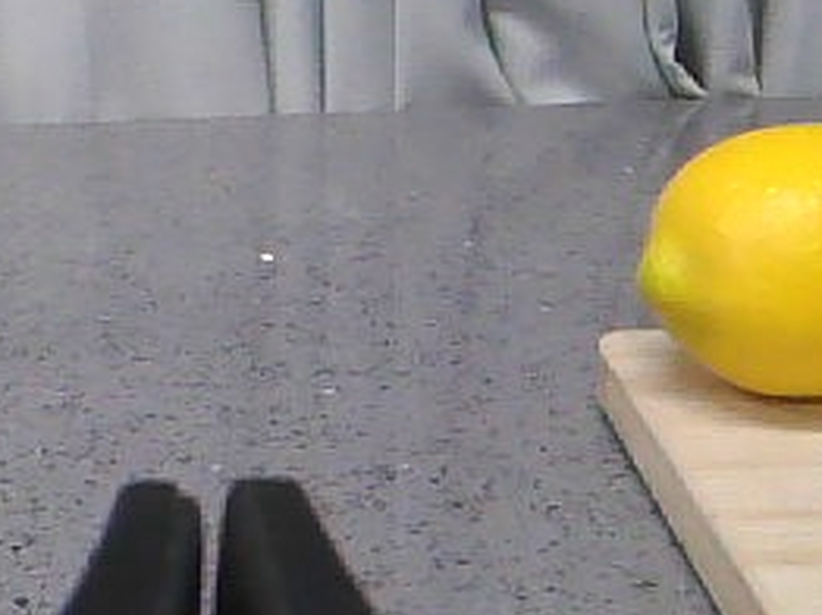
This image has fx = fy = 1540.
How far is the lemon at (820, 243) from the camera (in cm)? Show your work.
Physical size: about 6.4 cm
Edges: (820, 123), (820, 396)
Size in pixels = 396 - 123 = 273 px
Distance = focal length * physical size / size in pixels = 1540 * 6.4 / 273 = 36.1 cm
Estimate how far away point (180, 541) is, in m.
0.101
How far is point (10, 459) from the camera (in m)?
0.398
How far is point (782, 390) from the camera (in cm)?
35.6
